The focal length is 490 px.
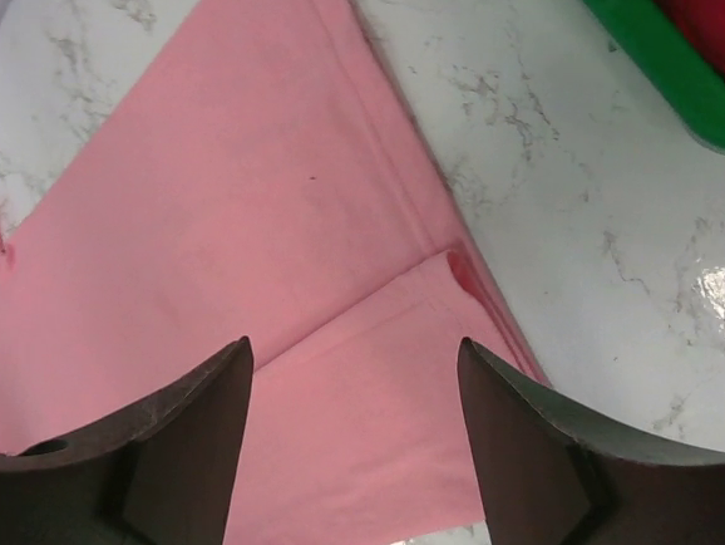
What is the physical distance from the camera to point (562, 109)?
0.201m

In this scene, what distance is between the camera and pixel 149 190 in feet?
1.096

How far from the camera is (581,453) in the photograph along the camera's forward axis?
69mm

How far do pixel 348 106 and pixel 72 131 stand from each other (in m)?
0.249

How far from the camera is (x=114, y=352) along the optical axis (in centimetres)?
37.2

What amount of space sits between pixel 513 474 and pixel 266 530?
261 mm

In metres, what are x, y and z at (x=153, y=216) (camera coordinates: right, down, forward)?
(-0.143, -0.038, 0.334)

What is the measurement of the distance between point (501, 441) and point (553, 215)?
5.06 inches

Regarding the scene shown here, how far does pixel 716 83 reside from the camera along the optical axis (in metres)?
0.126

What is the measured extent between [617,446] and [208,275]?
0.277 meters

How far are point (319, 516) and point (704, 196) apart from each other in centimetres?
25.2

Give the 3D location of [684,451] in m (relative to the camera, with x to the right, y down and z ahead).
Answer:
(0.046, 0.026, 0.070)

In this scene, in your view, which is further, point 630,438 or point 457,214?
point 457,214

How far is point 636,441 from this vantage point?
0.075 meters

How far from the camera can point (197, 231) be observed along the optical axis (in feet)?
1.029

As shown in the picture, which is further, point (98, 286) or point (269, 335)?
point (98, 286)

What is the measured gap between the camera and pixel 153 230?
0.336 meters

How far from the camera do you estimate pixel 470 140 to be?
22.1cm

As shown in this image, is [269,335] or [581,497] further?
[269,335]

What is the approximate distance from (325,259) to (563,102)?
0.447 feet

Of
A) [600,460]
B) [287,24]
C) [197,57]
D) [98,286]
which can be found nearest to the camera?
[600,460]

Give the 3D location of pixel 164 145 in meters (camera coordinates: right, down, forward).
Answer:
(-0.130, -0.084, 0.322)

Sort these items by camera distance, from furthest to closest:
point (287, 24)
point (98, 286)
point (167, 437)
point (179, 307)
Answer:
1. point (98, 286)
2. point (179, 307)
3. point (287, 24)
4. point (167, 437)
